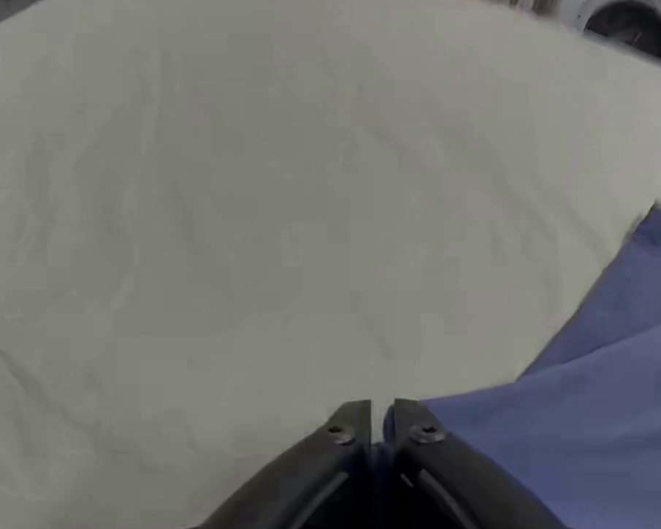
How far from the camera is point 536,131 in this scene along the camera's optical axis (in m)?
0.404

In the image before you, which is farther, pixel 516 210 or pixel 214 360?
pixel 516 210

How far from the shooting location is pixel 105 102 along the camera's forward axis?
0.356 metres

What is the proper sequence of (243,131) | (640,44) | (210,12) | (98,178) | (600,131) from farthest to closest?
(640,44) → (210,12) → (600,131) → (243,131) → (98,178)

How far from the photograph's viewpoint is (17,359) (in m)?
0.207

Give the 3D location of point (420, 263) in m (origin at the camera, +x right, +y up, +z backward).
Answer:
(0.061, 0.000, -0.281)

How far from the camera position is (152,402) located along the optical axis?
0.209 meters

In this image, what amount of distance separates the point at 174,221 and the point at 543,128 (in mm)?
395

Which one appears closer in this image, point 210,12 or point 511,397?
point 511,397

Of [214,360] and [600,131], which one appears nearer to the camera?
[214,360]

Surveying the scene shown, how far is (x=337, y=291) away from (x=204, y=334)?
0.280 feet

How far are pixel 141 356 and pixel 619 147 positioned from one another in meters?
0.533

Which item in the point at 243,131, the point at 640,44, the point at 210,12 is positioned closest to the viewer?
the point at 243,131

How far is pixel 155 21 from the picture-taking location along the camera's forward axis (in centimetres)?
47.9

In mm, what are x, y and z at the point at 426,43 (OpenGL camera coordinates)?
(130, 307, -512)

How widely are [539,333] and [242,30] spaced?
0.486m

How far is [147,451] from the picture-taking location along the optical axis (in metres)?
0.194

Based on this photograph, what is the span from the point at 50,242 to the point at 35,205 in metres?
0.047

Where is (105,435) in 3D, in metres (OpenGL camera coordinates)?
(-0.122, -0.094, -0.194)

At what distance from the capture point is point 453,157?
35.6 centimetres

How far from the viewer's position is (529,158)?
0.371 meters

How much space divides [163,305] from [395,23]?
52.7 cm

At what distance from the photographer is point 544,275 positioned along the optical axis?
28.5cm
